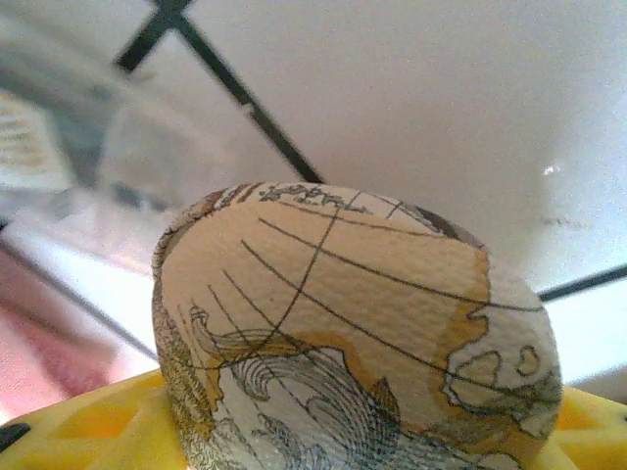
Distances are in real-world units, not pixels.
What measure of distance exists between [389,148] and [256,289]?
0.041m

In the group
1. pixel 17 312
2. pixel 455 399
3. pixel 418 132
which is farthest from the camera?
pixel 17 312

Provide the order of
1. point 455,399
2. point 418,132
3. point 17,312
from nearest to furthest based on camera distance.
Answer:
point 455,399 → point 418,132 → point 17,312

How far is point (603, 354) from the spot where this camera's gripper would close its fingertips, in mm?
74

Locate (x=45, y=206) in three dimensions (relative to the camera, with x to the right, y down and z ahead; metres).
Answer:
(-0.075, -0.009, 0.107)

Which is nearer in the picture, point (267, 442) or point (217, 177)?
point (267, 442)

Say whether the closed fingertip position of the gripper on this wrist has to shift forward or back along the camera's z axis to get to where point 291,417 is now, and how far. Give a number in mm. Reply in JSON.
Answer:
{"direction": "back", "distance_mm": 36}

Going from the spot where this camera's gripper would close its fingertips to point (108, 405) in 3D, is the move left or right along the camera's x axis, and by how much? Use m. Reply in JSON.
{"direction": "left", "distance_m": 0.040}

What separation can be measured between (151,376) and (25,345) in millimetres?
103

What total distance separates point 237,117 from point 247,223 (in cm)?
3.3

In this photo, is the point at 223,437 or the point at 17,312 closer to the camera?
the point at 223,437

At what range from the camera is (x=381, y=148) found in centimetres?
7.8

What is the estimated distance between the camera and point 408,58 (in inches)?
2.65

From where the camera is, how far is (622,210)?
0.076 metres

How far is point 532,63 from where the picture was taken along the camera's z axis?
0.064 metres

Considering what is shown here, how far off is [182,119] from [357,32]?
4.1 cm

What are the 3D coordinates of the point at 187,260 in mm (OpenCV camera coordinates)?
(-20, 3, 61)

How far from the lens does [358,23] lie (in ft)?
0.216

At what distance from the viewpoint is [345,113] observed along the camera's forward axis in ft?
0.248

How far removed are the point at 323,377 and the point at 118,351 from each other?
0.123 metres

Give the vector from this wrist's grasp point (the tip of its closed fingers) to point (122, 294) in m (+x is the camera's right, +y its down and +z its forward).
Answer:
(-0.064, -0.017, 0.032)

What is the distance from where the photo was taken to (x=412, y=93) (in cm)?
7.1

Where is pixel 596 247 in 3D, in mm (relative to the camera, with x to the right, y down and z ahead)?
(61, 2, 83)

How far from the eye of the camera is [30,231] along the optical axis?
11.5 centimetres

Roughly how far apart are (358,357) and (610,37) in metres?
0.062

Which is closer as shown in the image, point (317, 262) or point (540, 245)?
point (317, 262)

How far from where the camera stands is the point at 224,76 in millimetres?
76
